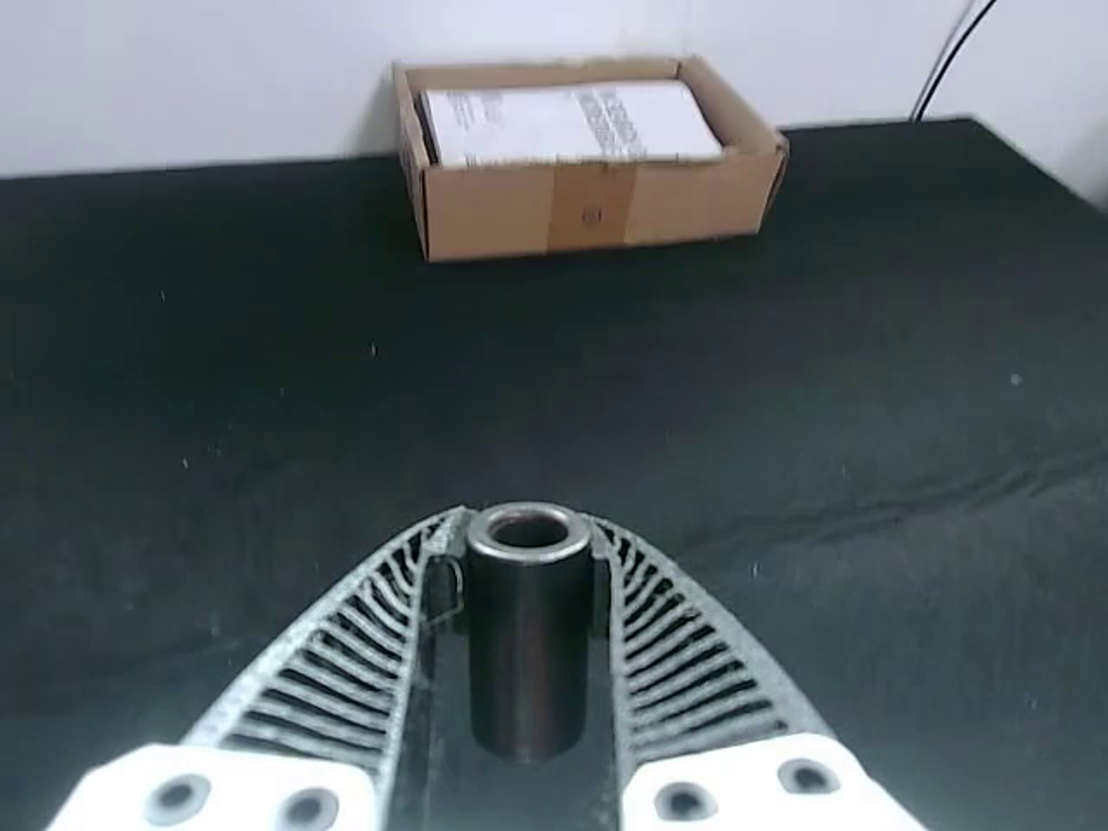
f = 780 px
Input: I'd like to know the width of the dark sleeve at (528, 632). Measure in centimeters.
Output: ~1.9 centimetres
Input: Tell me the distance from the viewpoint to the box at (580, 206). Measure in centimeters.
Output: ~38.0 centimetres
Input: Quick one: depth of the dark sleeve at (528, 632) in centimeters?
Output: ~11.6 centimetres
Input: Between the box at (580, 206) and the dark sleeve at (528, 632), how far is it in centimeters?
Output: ~29.7 centimetres
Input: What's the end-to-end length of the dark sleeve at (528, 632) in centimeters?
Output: ~4.1 centimetres
